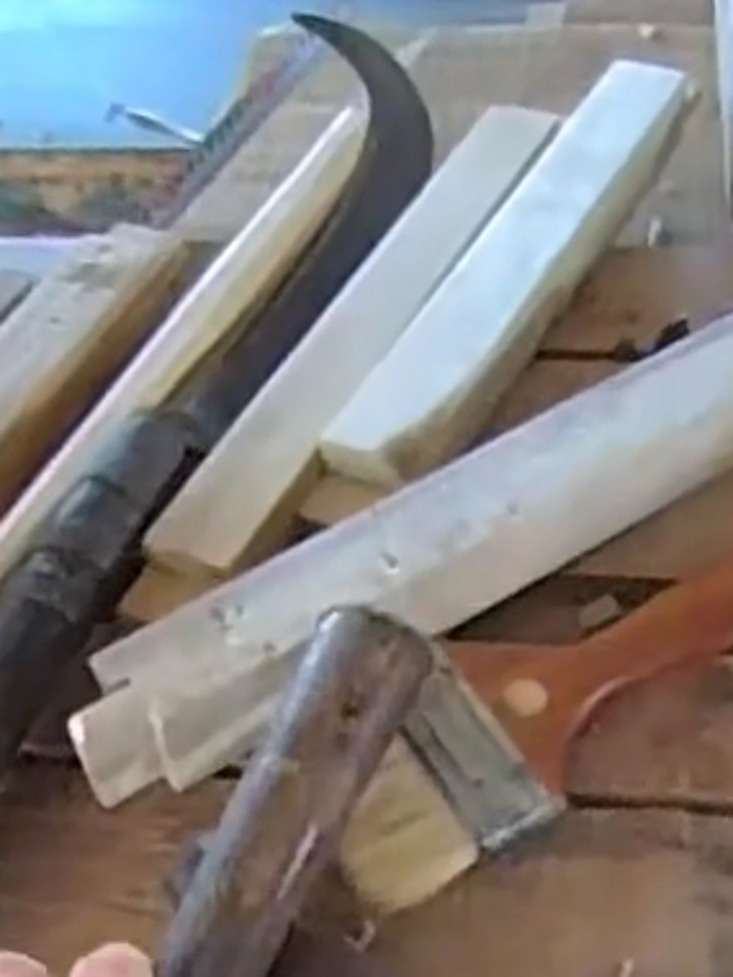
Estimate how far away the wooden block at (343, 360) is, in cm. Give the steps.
Edge pixels: (544, 110), (180, 567)
Actual size ≈ 23.0 cm
Apparent size = √((544 − 180)² + (567 − 110)²) = 584 px
Focal length ≈ 1450 px
Distance = focal length × actual size ÷ apparent size = 1450 × 23.0 ÷ 584 = 57.1 cm
